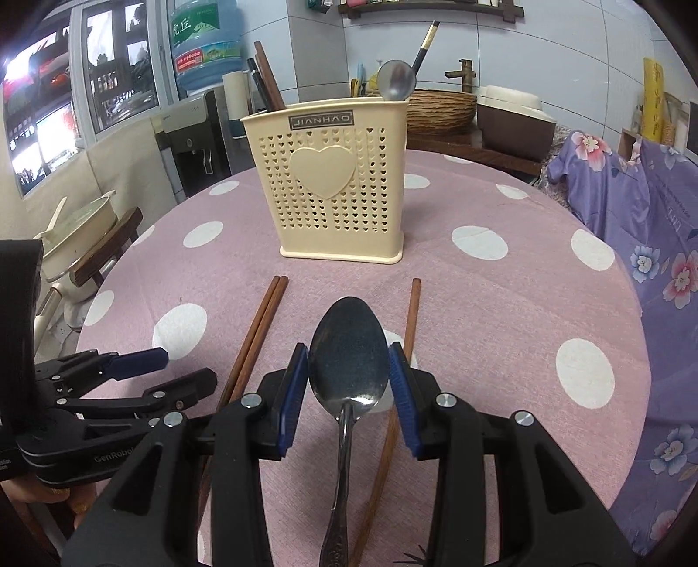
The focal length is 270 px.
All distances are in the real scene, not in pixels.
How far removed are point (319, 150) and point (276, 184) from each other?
0.057m

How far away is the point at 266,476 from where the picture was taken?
0.422 feet

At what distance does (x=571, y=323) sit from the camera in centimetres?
18.4

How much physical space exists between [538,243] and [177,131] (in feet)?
3.655

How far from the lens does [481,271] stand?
248 mm

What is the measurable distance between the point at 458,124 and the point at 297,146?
0.727 m

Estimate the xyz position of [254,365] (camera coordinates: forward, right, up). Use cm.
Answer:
(19.2, -7.2, -6.5)

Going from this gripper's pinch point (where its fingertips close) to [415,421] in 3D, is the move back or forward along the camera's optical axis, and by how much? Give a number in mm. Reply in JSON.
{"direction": "back", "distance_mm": 59}

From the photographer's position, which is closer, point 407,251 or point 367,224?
point 367,224

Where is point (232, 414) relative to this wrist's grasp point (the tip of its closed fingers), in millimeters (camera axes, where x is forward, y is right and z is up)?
(-60, -36, -3)

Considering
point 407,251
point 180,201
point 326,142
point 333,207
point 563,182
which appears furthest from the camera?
point 180,201

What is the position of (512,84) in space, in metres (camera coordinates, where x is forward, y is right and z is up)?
(0.707, 0.671, 0.806)

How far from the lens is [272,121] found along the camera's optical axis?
188mm

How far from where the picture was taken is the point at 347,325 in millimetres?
120

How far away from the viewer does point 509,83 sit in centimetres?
71.0

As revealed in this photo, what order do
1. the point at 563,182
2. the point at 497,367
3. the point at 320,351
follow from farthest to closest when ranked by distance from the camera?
1. the point at 563,182
2. the point at 497,367
3. the point at 320,351

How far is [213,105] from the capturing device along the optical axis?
64.7cm

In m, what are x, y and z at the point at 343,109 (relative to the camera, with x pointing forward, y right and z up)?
(0.172, -0.003, 0.130)

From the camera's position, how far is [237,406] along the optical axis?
7.3 cm

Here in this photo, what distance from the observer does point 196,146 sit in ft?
2.508

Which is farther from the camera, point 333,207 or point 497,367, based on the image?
point 333,207

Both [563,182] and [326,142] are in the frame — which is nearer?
[326,142]

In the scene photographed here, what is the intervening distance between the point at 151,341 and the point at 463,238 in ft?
1.188

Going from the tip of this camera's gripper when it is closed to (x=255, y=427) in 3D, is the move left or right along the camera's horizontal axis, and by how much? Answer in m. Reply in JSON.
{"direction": "left", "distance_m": 0.029}

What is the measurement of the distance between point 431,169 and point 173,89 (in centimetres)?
112.7

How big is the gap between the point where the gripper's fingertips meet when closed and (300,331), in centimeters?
9.4

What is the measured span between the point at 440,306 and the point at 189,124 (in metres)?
0.971
